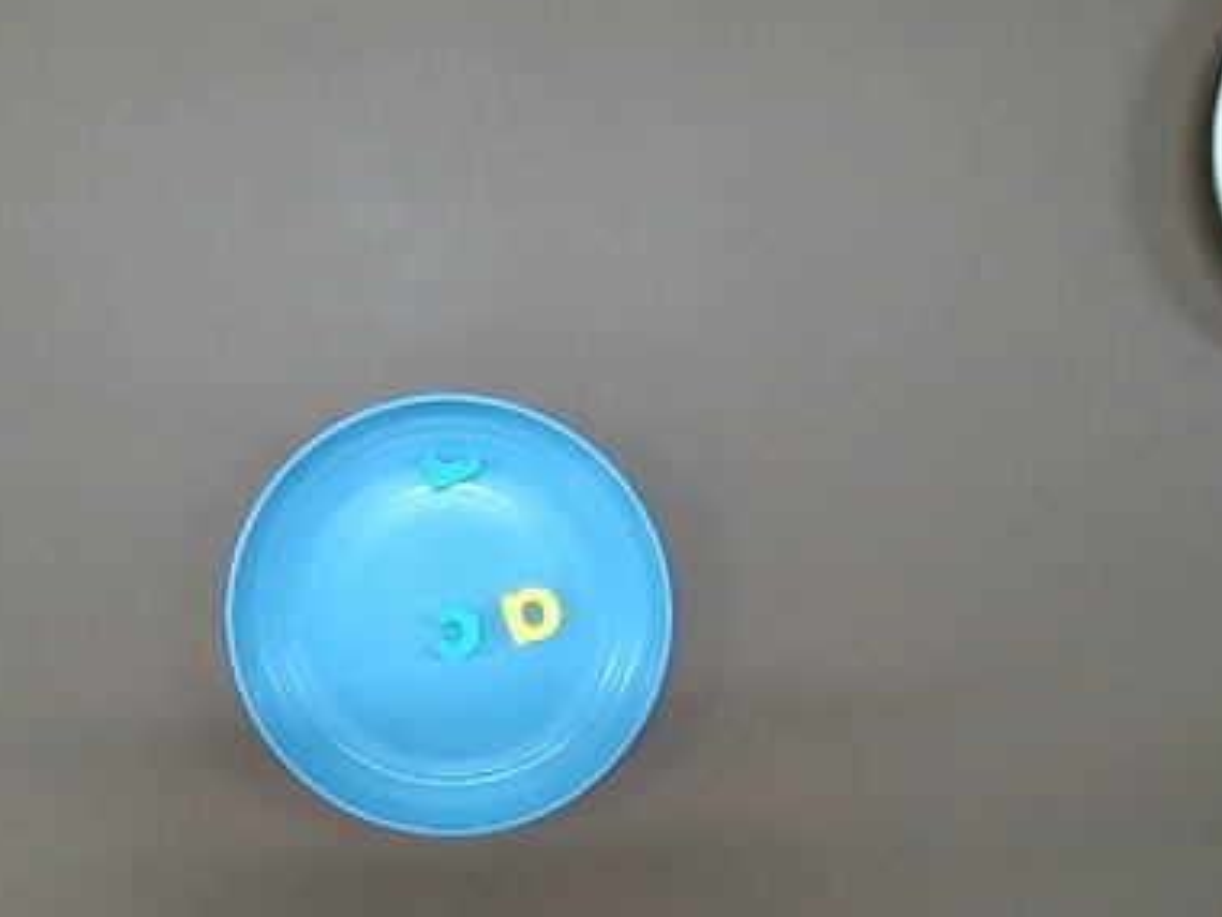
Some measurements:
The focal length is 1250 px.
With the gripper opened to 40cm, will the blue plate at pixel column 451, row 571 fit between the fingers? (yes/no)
Yes.

